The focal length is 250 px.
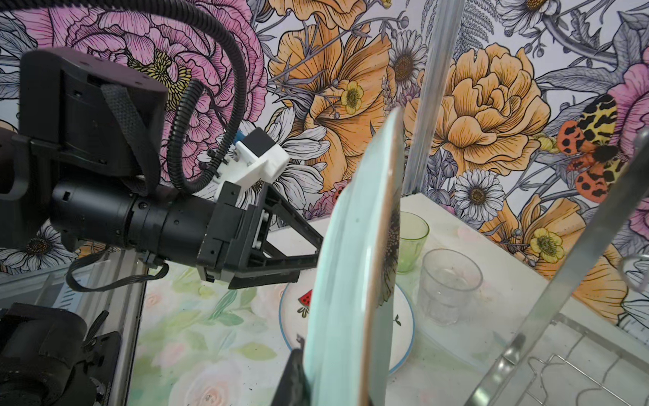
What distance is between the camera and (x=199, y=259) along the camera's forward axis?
173 millimetres

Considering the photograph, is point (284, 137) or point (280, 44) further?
point (284, 137)

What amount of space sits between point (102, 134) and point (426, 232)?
0.442 m

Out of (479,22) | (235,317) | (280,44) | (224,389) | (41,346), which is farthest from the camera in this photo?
(479,22)

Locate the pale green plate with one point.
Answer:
(357, 252)

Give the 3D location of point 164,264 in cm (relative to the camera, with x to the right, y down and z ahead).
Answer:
(-13.2, 4.7, 20.4)

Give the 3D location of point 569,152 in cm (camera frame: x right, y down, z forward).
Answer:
(42.5, -8.1, 45.3)

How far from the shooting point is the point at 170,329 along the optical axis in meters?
0.391

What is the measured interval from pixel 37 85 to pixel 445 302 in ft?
1.484

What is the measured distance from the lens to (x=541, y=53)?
18.56 inches

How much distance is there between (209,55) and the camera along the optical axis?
457mm

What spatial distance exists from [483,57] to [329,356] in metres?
0.683

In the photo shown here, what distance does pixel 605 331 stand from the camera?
402mm

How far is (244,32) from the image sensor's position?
46.4cm

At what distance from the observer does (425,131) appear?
70.2cm

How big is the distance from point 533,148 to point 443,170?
21.8cm

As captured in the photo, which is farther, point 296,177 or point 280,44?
point 296,177

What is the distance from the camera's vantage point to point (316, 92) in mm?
563
